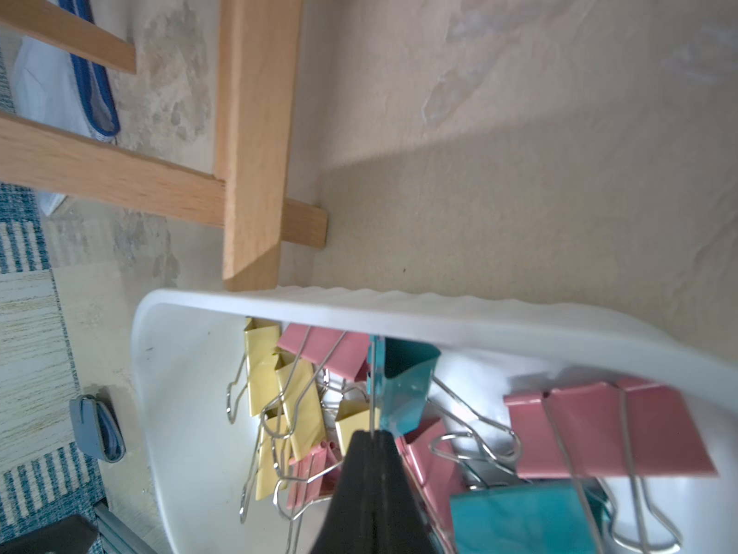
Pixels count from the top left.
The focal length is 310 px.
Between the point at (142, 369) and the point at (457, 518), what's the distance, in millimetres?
About 163 millimetres.

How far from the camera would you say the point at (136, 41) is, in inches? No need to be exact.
I'd say 9 inches.

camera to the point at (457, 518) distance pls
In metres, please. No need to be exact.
0.12 metres.

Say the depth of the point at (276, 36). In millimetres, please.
100 millimetres.

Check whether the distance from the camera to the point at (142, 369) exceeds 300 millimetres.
Nope.

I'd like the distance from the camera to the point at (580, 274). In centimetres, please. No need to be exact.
Roughly 11 centimetres from the viewpoint.

